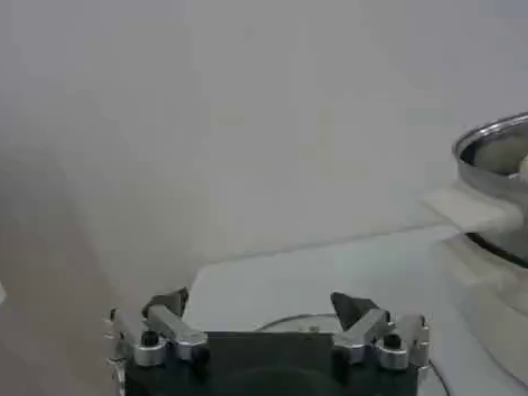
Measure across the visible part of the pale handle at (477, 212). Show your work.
Actual size: about 7.7 cm
Opposite edges: (432, 193), (513, 228)
Size in pixels = sqrt((513 - 432)^2 + (228 - 193)^2) = 88 px
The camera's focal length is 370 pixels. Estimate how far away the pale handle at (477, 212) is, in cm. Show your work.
Distance from the camera = focal length * actual size / size in pixels = 370 * 7.7 / 88 = 32.4 cm
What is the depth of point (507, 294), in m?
0.33
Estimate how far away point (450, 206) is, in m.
0.33
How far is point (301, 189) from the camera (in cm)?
69.2
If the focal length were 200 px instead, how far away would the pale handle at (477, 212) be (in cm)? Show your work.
Distance from the camera = focal length * actual size / size in pixels = 200 * 7.7 / 88 = 17.5 cm
